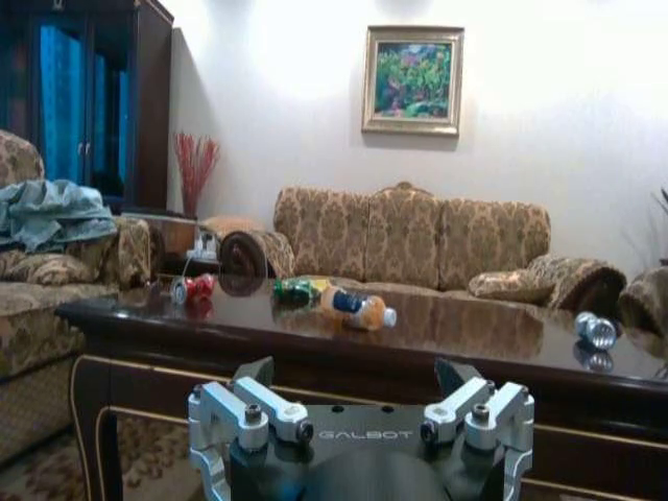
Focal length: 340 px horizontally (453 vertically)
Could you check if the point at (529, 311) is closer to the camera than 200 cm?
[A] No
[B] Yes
[B] Yes
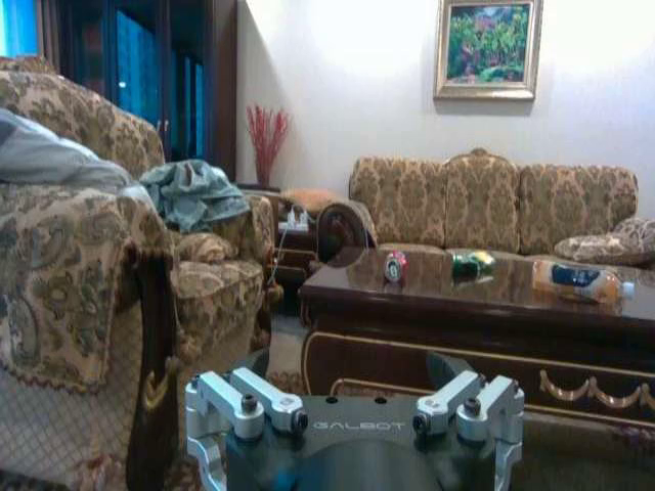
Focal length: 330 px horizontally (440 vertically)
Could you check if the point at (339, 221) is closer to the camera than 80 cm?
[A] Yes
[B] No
[B] No
